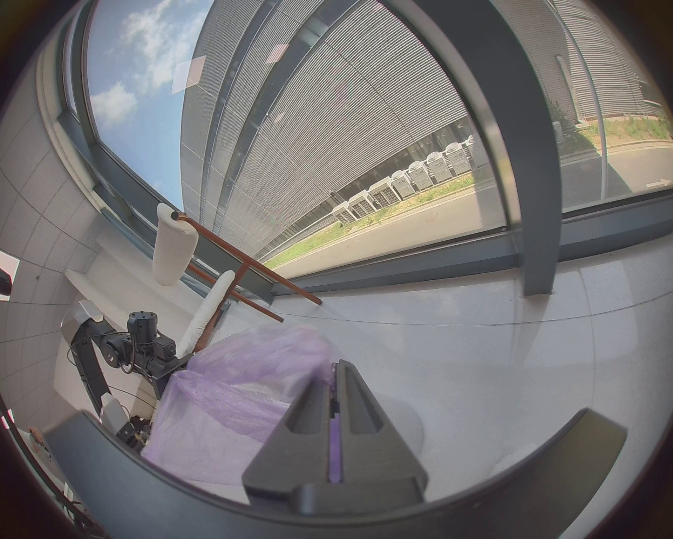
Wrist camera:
distance from camera to the surface at (391, 134)?
[1] 186 millimeters
[2] 302 millimeters
[3] 491 millimeters
[2]
Who is nearer to the camera, the surface at (373, 319) or the surface at (466, 345)?
[1] the surface at (466, 345)
[2] the surface at (373, 319)
[1]
For this image, determine the depth of the surface at (416, 345).
[1] 768 millimeters
[2] 419 millimeters
[3] 228 millimeters
[2]
I need to know: is the surface at (427, 167) nearer the camera than the surface at (438, 286) is?
[1] No
[2] Yes
[2]
Check whether the distance from the camera to the surface at (380, 125) exceeds 100 millimeters.
[1] No
[2] Yes
[2]
